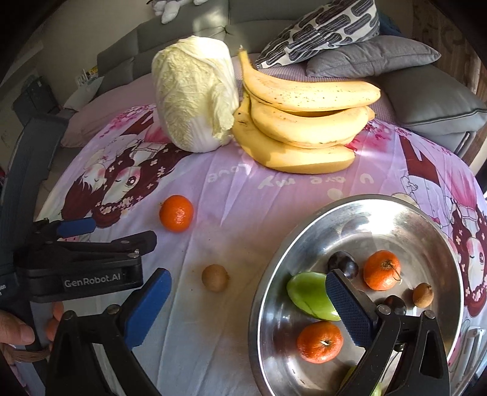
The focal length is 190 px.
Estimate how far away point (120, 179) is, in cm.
27.2
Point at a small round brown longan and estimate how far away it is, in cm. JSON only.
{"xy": [215, 277], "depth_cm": 15.6}
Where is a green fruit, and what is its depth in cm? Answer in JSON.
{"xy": [306, 290], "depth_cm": 13.0}
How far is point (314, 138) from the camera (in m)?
0.189
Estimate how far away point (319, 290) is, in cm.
12.6
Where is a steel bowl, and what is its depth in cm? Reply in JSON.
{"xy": [361, 226], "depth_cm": 16.6}
